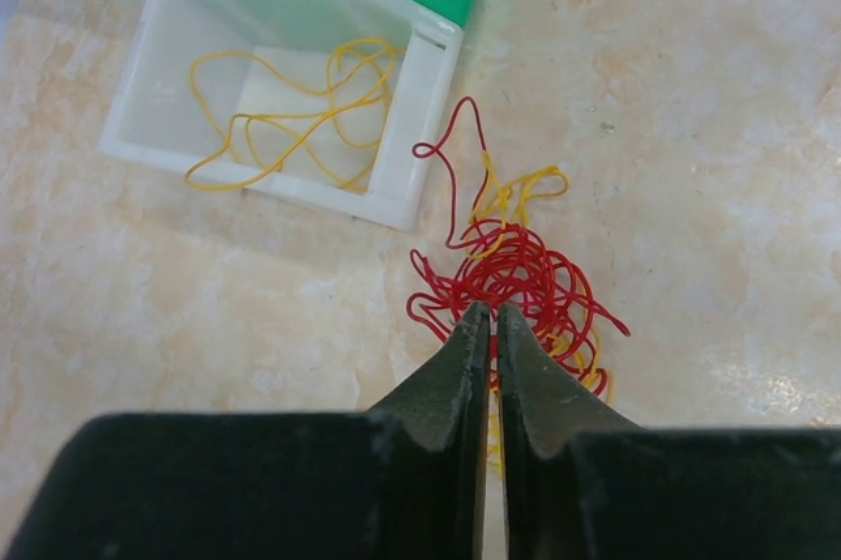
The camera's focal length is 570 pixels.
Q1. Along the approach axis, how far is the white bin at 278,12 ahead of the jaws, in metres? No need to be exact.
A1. 0.24 m

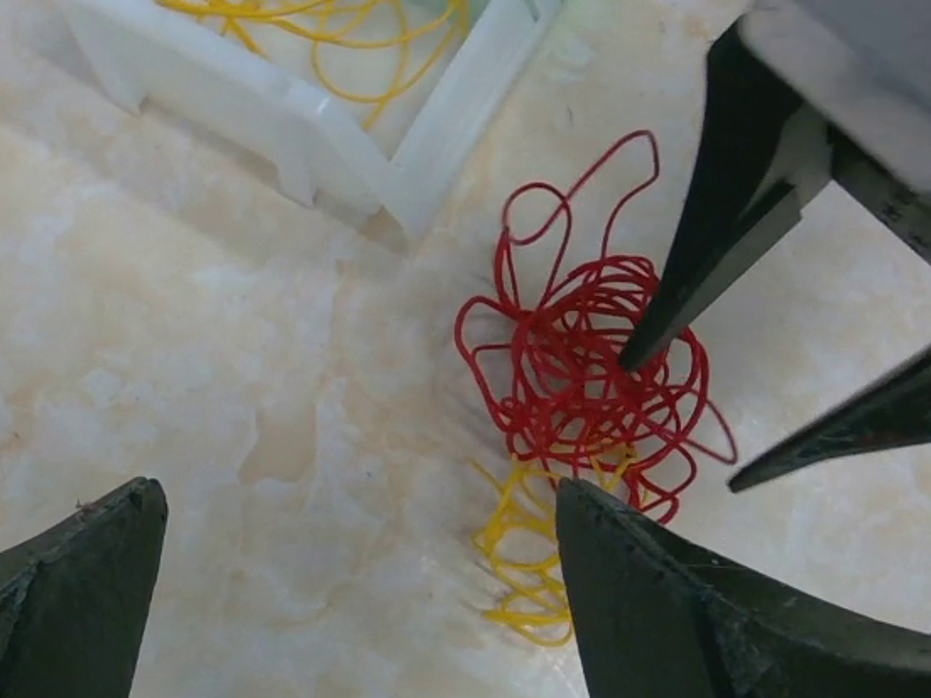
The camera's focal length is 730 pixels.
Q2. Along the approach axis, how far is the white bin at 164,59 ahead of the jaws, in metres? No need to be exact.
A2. 0.18 m

